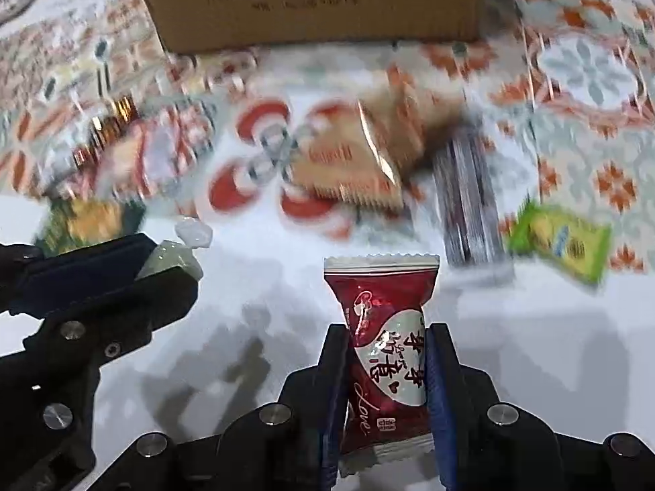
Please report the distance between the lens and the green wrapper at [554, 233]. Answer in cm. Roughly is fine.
18cm
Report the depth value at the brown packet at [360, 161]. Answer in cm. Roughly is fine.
18cm
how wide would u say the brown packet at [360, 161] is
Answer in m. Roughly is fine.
0.04m
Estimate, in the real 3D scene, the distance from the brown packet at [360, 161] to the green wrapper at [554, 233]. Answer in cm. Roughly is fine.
9cm
